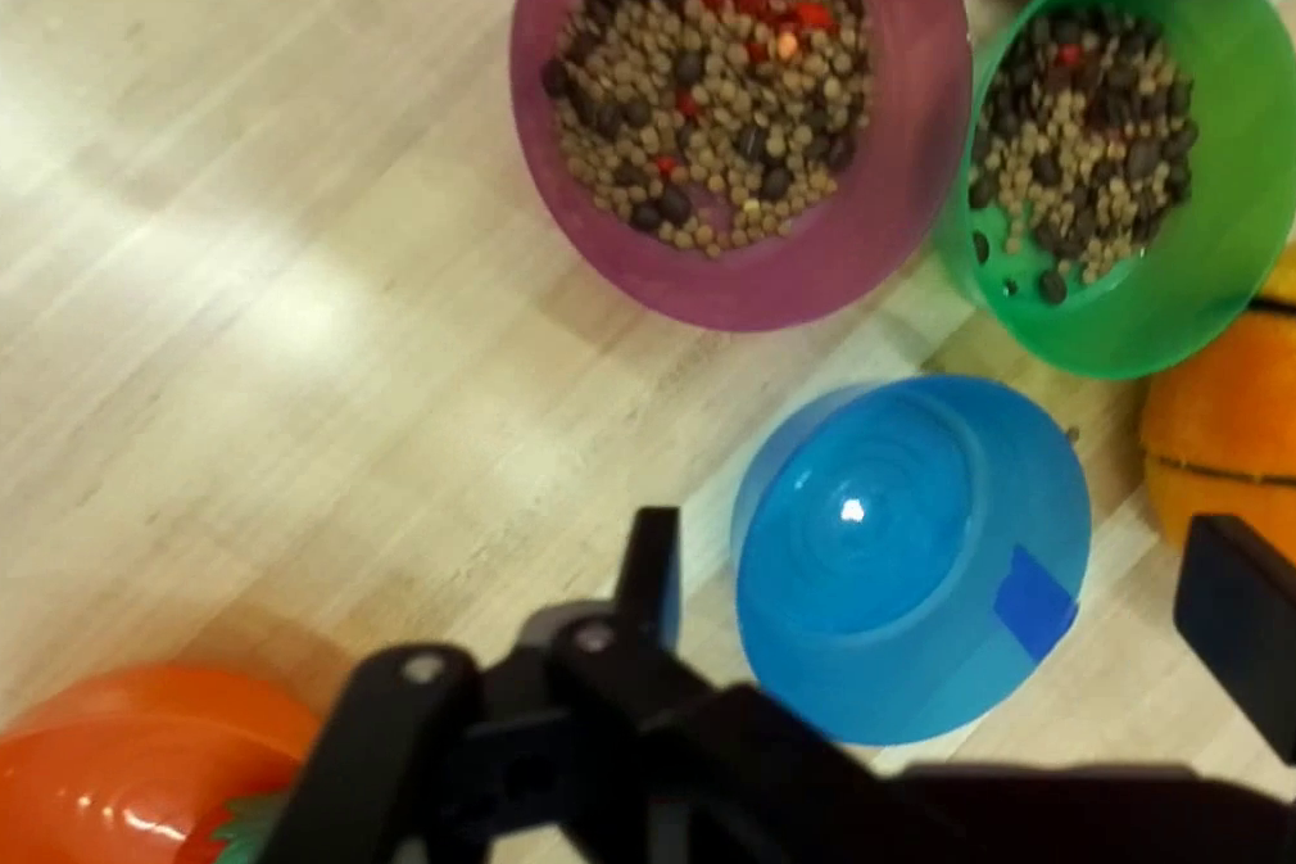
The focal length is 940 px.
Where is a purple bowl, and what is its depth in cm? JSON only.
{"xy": [761, 284], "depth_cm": 27.8}
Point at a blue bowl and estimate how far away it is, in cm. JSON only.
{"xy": [889, 677], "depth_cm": 32.3}
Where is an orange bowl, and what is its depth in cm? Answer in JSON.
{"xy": [95, 752], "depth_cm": 26.3}
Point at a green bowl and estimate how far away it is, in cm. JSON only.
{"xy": [1242, 200], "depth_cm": 29.7}
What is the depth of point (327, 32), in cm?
23.8
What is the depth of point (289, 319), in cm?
25.4
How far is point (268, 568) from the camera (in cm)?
26.9
